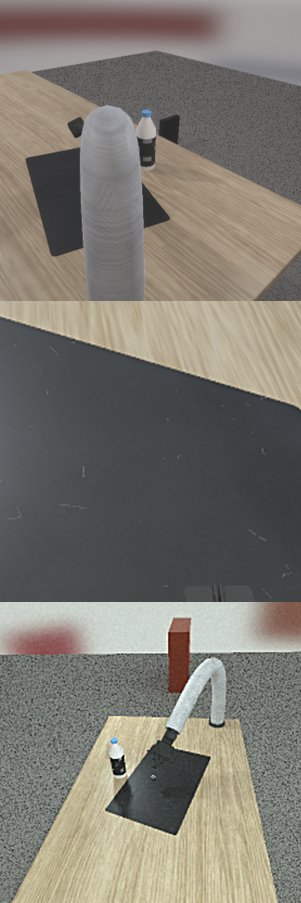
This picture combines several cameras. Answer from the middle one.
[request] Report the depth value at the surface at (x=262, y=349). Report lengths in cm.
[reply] approx. 40.6cm
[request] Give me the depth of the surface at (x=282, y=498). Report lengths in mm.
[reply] approx. 286mm
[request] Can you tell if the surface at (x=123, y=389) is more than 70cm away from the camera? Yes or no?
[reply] no
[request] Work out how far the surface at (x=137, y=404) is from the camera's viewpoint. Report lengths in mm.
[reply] approx. 306mm
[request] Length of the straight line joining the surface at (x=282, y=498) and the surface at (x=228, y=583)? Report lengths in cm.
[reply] approx. 8.4cm
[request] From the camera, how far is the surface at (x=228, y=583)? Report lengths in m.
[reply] approx. 0.232m
